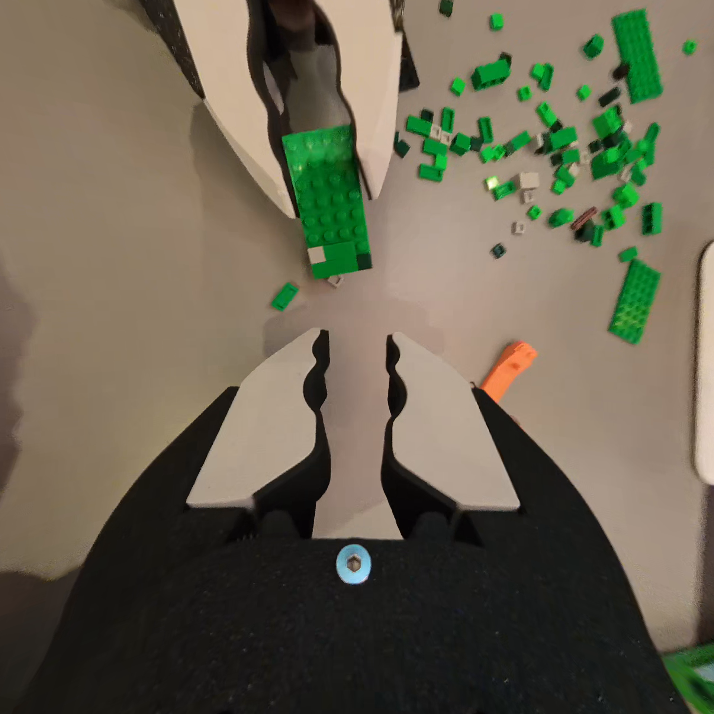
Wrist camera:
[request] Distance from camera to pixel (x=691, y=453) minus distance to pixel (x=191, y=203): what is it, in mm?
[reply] Pixel (x=691, y=453) is more remote from the camera than pixel (x=191, y=203) by 111 mm.
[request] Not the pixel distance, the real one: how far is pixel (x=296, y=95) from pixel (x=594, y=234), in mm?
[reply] The distance from pixel (x=296, y=95) to pixel (x=594, y=234) is 234 mm.
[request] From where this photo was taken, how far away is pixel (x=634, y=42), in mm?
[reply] The camera's distance to pixel (x=634, y=42) comes out to 234 mm.
